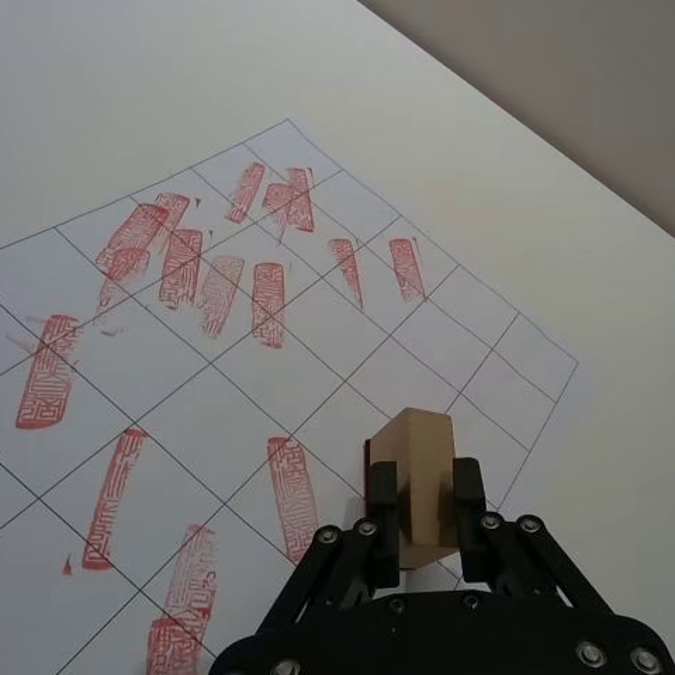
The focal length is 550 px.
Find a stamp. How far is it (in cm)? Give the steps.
Position in the image: (290, 477)
Edge pixels: (276, 502), (313, 495)
Size in the image = sqrt((313 - 276)^2 + (502 - 495)^2) = 38 px
True size: about 1.3 cm
Depth = focal length * true size / size in the image = 550 * 1.3 / 38 = 18.8 cm
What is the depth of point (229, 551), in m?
0.175
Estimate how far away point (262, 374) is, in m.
0.211
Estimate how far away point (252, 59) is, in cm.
30.3
